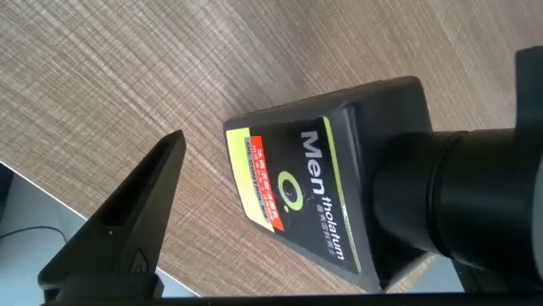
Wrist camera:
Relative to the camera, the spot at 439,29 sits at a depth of 190 millimeters.
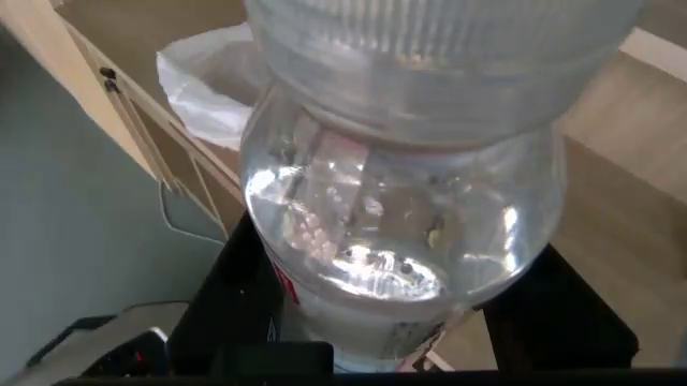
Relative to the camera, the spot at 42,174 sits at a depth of 1250 millimeters.
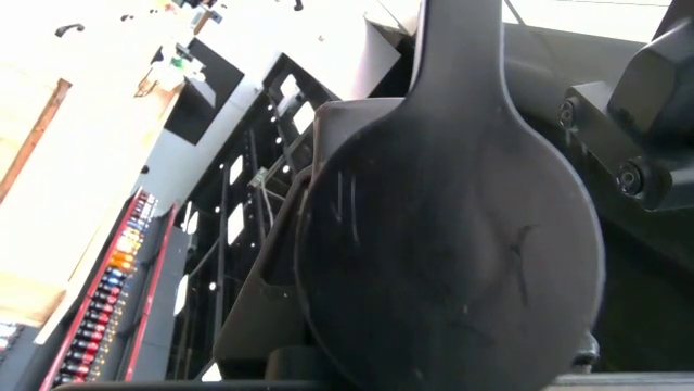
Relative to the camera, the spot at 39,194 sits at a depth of 874 millimeters.
